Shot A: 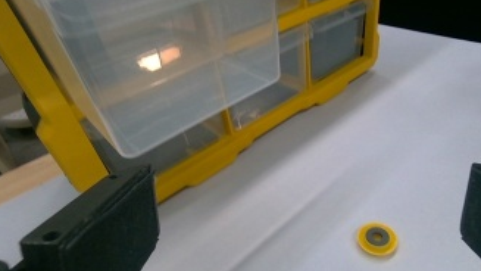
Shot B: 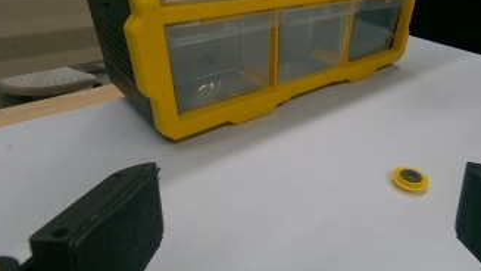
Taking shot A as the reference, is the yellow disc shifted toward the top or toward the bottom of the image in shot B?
toward the top
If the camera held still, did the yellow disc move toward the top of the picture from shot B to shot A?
no
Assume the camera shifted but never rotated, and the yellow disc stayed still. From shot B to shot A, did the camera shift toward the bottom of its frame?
no
